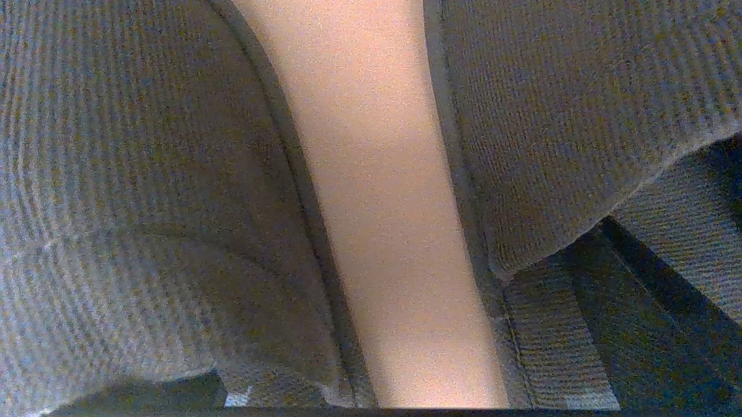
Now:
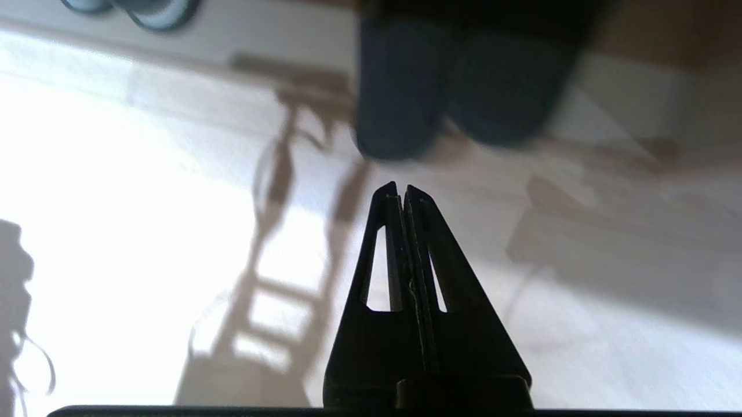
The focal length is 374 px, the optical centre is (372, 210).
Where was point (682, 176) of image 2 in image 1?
out of view
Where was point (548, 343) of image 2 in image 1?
out of view
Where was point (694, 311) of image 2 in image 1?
out of view
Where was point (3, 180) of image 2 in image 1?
out of view
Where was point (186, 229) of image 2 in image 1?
out of view
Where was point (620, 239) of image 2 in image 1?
out of view
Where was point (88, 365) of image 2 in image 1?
out of view
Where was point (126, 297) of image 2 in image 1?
out of view
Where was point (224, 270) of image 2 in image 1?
out of view
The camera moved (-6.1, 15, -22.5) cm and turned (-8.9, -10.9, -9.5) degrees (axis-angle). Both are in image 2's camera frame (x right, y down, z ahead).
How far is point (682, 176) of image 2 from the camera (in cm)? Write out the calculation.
Match in image 1: out of view, so can't triangulate
Depth by eye ≈ 35.0 cm
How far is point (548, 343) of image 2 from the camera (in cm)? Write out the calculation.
Match in image 1: out of view, so can't triangulate
Depth by eye ≈ 37.9 cm
